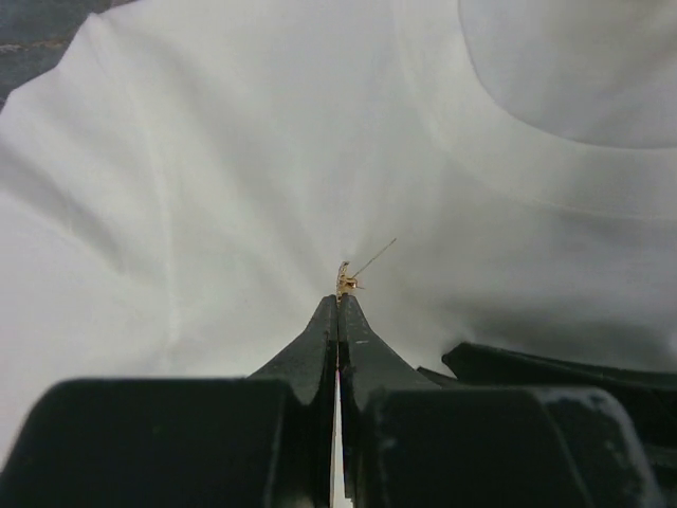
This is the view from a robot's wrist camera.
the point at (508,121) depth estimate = 0.17m
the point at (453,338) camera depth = 0.18m
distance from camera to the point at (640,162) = 0.16m
